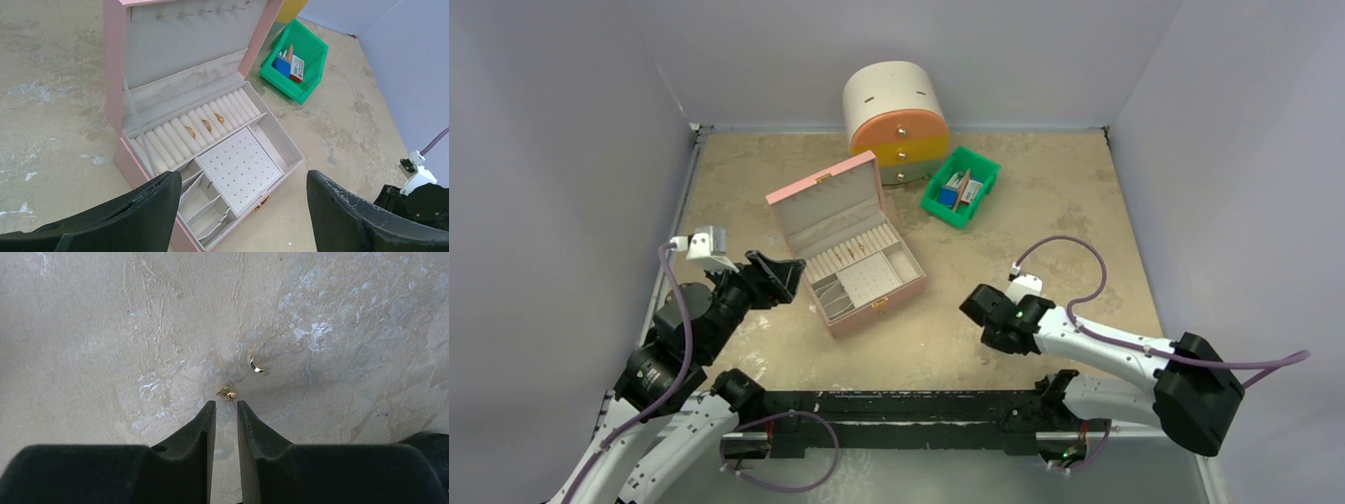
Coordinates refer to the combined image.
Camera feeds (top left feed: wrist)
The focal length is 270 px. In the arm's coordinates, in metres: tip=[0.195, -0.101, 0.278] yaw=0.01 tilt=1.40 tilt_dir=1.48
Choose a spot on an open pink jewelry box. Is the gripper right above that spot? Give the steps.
Open pink jewelry box: pixel (114, 72)
Going straight down, the gripper lands at: (145, 241)
Offset right in the picture ≈ -0.086 m
Offset up in the picture ≈ 0.120 m
Picture right, in the arm's axes = (cos(yaw), sin(yaw)) = (cos(0.01), sin(0.01)) = (1.000, 0.010)
Picture up, in the arm's axes = (-sin(yaw), cos(yaw)) = (-0.010, 1.000)
Move = offset right × picture right + offset up × picture up = -0.086 × (1.000, 0.010) + 0.120 × (-0.010, 1.000) = (-0.087, 0.119) m
Goal = tip + move = (0.195, -0.101) + (-0.087, 0.119) = (0.108, 0.018) m
Distance to move = √((-0.087)² + 0.119²) = 0.147 m
Lined up (within 0.02 m)? 0.147 ≥ 0.02, so no
